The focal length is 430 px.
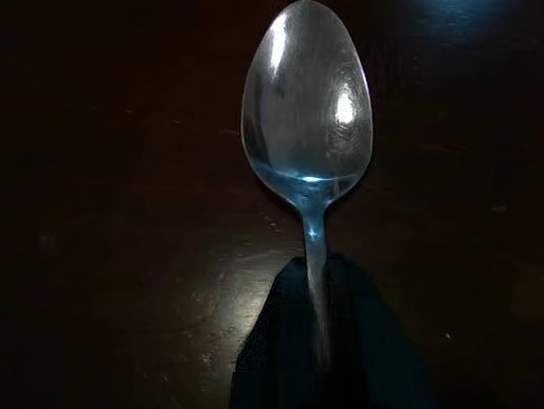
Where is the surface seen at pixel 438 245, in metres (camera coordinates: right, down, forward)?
(0.045, 0.011, 0.115)

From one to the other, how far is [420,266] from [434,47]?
0.248ft

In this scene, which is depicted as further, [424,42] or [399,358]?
[424,42]

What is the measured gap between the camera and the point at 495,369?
10.1 cm

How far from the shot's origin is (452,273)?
111mm

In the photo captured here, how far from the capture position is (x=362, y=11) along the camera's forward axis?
15.1 cm

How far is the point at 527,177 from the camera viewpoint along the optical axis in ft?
0.393

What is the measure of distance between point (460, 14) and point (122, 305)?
143 mm

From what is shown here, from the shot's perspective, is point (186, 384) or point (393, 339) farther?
point (186, 384)

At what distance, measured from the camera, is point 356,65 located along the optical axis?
119 mm

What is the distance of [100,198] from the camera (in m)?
0.125

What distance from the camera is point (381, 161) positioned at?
0.125 meters

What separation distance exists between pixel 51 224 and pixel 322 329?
0.084 m

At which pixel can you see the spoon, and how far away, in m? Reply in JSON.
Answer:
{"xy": [308, 124], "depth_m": 0.115}

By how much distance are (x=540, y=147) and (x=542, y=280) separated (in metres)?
0.039

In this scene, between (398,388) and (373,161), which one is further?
(373,161)

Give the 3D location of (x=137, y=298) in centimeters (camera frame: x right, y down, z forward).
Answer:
(-3.6, 2.5, 11.2)

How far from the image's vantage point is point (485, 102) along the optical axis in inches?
5.17
